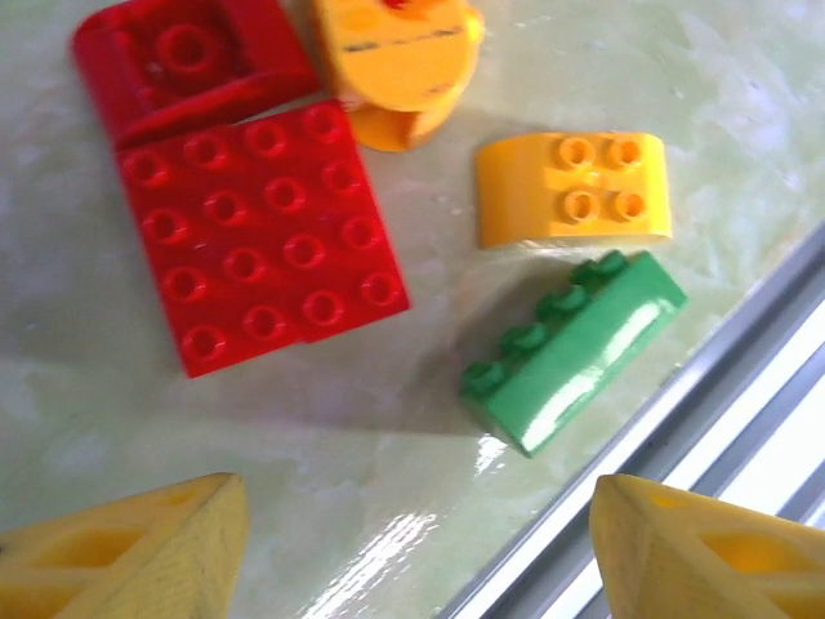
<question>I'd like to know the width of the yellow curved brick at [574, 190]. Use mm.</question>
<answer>31 mm</answer>
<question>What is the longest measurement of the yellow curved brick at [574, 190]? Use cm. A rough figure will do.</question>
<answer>6 cm</answer>
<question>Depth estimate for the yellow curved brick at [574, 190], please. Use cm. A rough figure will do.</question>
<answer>15 cm</answer>
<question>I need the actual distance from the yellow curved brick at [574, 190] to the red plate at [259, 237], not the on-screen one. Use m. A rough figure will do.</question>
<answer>0.09 m</answer>
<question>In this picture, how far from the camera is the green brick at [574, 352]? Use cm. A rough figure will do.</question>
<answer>14 cm</answer>
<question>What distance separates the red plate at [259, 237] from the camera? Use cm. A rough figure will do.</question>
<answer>14 cm</answer>
